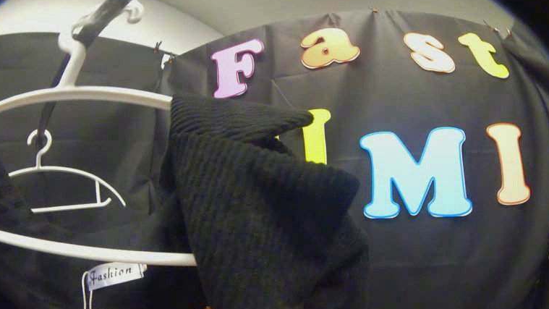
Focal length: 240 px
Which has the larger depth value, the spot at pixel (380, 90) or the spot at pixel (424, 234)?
The spot at pixel (380, 90) is the more distant one.
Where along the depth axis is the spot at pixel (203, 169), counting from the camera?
9 cm or so.
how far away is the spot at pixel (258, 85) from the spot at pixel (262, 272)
About 88 cm, straight-line.
